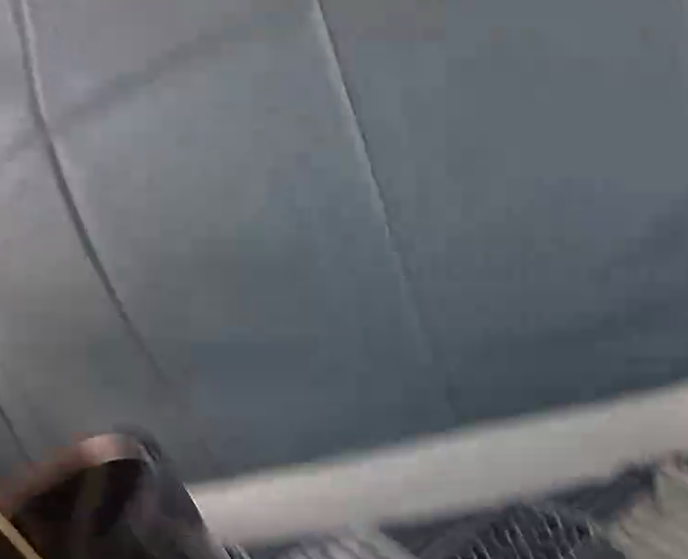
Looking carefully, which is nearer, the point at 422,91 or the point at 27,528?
the point at 27,528

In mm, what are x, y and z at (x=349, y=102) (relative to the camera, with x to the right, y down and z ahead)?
(0, -105, 332)

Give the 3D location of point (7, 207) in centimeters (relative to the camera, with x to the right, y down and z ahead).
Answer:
(-26.7, -7.1, 40.0)

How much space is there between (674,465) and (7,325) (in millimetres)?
521

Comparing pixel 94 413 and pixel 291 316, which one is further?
pixel 94 413

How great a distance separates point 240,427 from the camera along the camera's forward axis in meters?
0.431

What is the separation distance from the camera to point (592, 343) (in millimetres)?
355

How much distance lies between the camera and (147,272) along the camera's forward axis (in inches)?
15.56

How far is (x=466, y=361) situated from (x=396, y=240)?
3.78 inches

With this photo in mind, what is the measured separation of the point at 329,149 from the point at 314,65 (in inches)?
2.09

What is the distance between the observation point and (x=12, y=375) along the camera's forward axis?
18.09 inches

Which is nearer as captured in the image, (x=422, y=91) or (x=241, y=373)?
(x=422, y=91)

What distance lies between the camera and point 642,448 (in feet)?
1.037

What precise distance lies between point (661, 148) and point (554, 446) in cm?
20.8

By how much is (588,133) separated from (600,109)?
1.7cm

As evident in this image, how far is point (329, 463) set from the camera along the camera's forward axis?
0.429m

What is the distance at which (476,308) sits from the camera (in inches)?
14.23

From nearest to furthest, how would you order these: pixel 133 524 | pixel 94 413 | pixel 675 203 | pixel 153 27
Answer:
pixel 133 524 → pixel 675 203 → pixel 153 27 → pixel 94 413

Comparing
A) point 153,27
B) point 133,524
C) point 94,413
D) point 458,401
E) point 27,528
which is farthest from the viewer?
point 94,413

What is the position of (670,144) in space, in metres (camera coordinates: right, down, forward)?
(0.189, -0.091, 0.301)

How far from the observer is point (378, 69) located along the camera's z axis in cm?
32.3

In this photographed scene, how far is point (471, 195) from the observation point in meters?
0.337

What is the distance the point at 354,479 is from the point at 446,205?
208 mm
